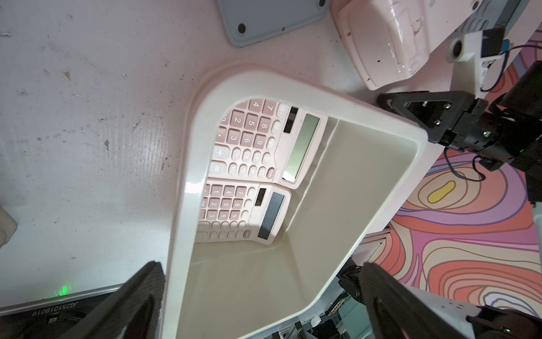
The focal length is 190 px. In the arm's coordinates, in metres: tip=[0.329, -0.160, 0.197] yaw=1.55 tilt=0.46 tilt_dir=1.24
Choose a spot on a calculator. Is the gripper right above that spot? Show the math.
Calculator: at (268, 138)
Where the gripper would land: (207, 128)
Offset right in the image ≈ 0.072 m
Offset up in the image ≈ -0.018 m
Image right, in the arm's axes = (cos(yaw), sin(yaw)) = (cos(1.55), sin(1.55)) = (0.021, 1.000)
Image up, in the arm's axes = (-sin(yaw), cos(yaw)) = (-1.000, 0.021)
Move = offset right × image right + offset up × image up = 0.072 × (0.021, 1.000) + (-0.018) × (-1.000, 0.021) = (0.020, 0.072) m
New position = tip + move = (0.329, -0.160) + (0.020, 0.072) = (0.349, -0.088) m
Distance to move = √(0.020² + 0.072²) = 0.075 m
Lined up (within 0.02 m)? 0.075 ≥ 0.02, so no
